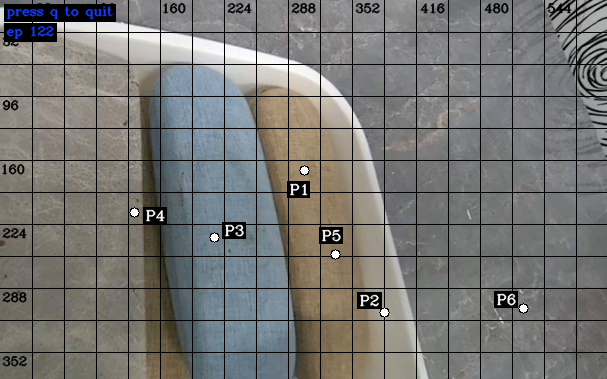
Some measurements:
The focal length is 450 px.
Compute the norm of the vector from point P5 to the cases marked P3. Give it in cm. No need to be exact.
8 cm.
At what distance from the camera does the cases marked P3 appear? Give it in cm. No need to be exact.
20 cm.
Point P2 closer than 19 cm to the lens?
No.
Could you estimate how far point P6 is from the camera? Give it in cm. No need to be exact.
49 cm.
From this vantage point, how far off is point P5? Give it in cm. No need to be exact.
26 cm.
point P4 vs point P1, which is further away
Point P1.
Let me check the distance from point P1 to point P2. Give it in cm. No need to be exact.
9 cm.
